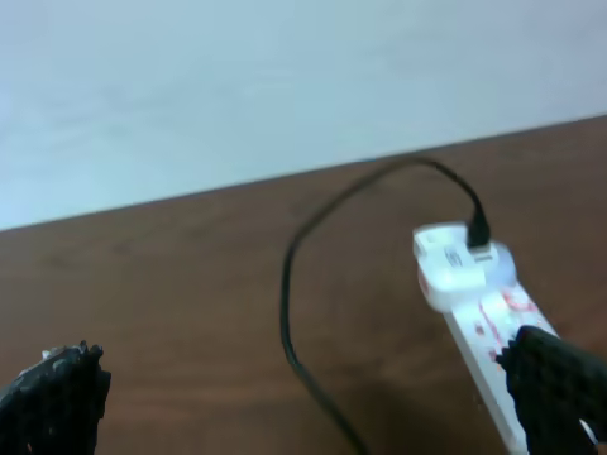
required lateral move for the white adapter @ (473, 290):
Right.
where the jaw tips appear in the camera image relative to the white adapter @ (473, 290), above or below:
Below.
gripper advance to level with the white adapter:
7 inches.
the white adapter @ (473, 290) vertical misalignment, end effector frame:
Down 4 inches.
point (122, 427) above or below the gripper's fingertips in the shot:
Below.
